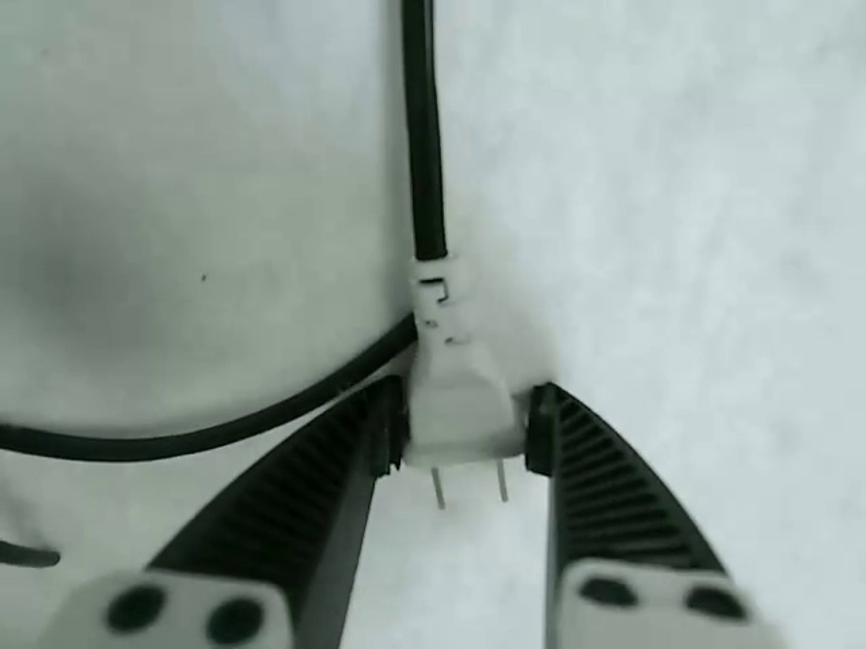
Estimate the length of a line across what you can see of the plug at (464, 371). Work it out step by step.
Actual span ≈ 3.7 cm
Edge pixels: (464, 269), (464, 461)
Span in the image = 461 − 269 = 192 px
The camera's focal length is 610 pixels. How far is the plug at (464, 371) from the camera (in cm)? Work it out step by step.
Depth = focal length × actual span / span in the image = 610 × 3.7 / 192 = 11.8 cm
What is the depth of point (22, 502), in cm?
13.1
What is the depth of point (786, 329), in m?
0.113
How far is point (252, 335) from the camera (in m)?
0.114
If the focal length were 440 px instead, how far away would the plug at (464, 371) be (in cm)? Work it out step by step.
Depth = focal length × actual span / span in the image = 440 × 3.7 / 192 = 8.5 cm
